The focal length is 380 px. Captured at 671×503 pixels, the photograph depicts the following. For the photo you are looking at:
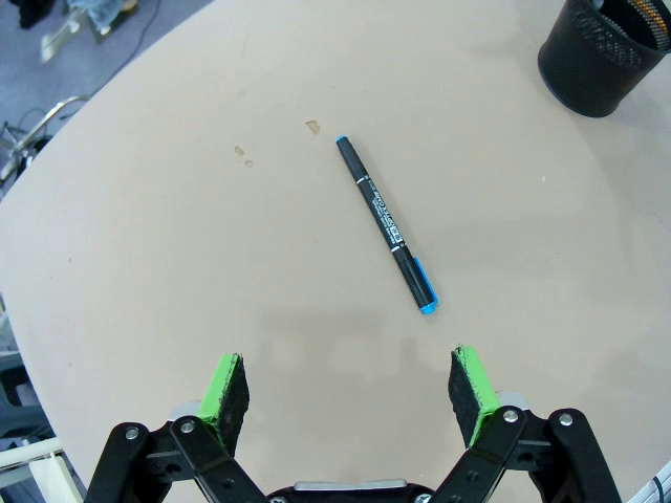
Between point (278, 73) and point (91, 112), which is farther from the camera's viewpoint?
point (91, 112)

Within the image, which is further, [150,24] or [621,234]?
[150,24]

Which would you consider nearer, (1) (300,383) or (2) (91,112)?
(1) (300,383)

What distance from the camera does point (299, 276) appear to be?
25.5cm

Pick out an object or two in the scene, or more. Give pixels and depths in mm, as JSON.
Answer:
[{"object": "blue-capped marker", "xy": [386, 223], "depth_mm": 241}]

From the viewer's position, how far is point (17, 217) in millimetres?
306

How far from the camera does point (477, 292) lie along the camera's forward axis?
23.6 cm

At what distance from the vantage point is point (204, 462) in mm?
81

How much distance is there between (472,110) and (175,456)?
0.269m

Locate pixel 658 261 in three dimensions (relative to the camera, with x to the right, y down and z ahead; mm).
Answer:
(249, 3, 216)

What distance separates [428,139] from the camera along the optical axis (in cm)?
25.2

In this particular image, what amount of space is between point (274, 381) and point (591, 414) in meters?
0.232

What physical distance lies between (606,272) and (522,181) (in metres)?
0.091

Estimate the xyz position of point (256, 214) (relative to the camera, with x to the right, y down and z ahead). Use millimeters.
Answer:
(-56, -30, 264)

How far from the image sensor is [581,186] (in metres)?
0.232

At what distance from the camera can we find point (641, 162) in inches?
8.86

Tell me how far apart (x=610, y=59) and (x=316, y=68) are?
0.214 meters

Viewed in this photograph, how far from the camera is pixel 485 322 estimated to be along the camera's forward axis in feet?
0.766
